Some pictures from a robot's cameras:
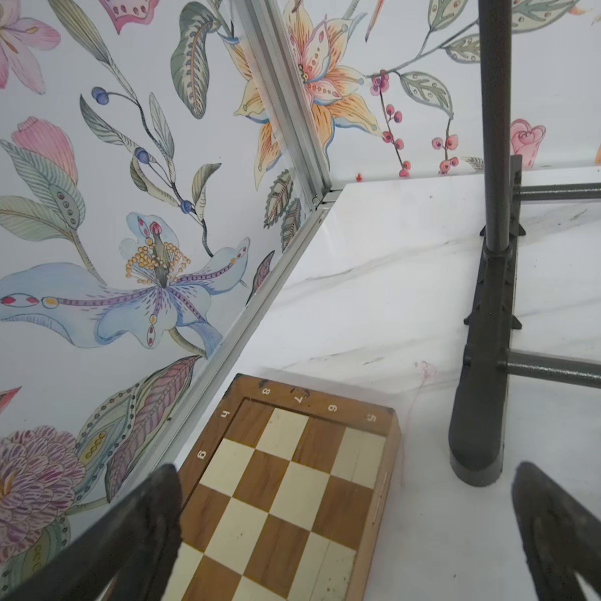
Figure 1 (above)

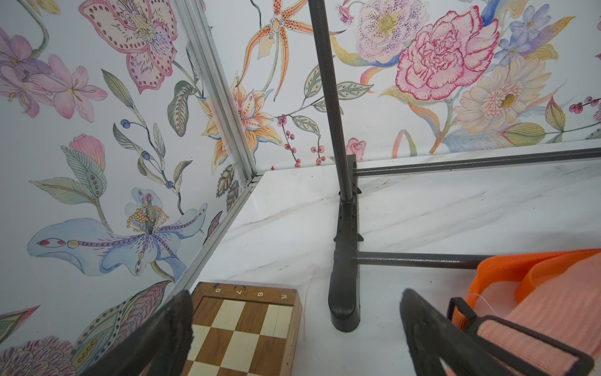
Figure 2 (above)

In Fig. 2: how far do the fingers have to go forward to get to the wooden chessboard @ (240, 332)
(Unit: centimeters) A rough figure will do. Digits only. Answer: 5
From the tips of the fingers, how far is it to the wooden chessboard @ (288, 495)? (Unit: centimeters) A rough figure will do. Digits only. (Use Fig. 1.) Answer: 10
